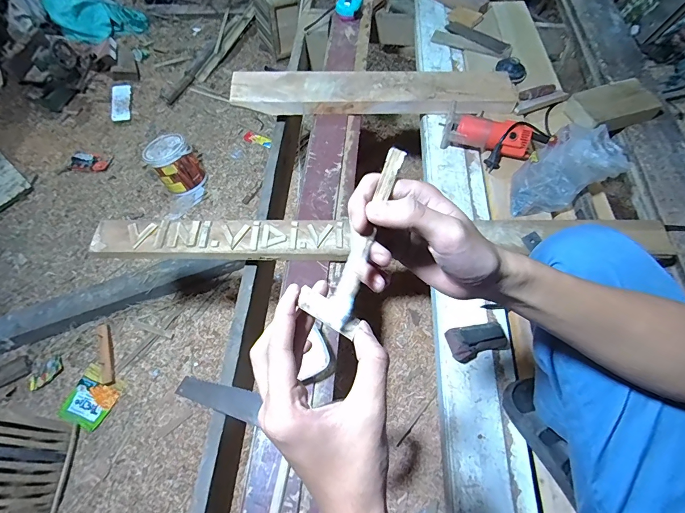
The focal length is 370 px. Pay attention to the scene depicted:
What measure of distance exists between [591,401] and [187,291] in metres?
1.294

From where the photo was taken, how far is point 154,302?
1.348 metres

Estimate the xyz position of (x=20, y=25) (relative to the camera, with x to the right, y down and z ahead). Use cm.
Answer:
(-175.2, -125.7, 199.7)

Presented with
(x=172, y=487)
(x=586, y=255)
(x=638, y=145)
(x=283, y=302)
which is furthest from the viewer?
(x=172, y=487)

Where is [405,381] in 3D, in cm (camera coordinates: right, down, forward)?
(18.2, 36.1, 106.1)

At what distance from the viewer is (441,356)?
68.7cm

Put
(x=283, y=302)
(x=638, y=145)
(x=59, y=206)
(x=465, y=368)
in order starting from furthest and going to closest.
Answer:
(x=59, y=206)
(x=638, y=145)
(x=465, y=368)
(x=283, y=302)

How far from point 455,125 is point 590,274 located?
2.078ft

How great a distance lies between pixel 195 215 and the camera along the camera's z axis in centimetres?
154.7

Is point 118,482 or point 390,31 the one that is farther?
point 390,31

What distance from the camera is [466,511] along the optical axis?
1.865 feet

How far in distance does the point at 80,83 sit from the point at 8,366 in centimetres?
141.1

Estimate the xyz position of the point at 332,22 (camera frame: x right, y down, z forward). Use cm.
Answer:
(-3.3, -77.8, 121.8)

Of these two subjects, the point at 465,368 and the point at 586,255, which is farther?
the point at 465,368

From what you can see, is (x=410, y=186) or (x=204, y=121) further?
(x=204, y=121)

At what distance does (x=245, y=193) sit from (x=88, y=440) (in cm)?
104.2

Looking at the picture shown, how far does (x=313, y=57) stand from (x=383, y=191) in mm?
1223

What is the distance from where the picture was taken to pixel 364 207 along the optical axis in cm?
24.6

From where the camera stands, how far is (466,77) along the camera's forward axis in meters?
1.021

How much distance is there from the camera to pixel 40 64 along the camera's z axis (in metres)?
1.728

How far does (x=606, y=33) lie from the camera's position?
3.789ft

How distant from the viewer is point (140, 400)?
3.994 feet

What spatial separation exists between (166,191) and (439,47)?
1229 millimetres
